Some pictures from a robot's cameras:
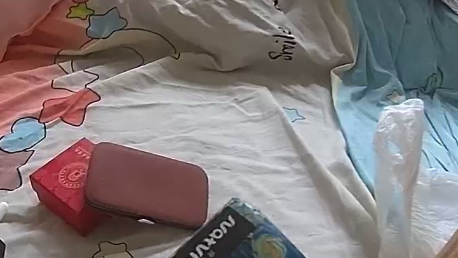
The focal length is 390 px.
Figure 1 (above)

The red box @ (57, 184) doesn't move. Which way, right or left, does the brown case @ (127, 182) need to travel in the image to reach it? Left
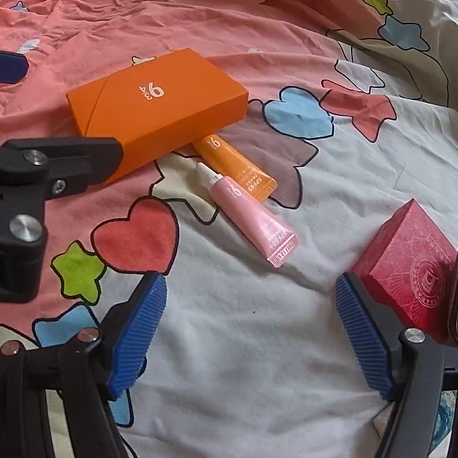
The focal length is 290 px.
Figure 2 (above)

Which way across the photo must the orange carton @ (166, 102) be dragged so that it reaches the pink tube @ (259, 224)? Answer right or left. Right
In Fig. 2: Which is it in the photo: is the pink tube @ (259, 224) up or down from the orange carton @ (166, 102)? Down
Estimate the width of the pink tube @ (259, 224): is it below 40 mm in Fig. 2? Yes
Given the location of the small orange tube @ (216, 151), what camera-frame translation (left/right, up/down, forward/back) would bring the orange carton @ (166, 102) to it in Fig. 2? 27 mm to the right / 27 mm down / 19 mm forward
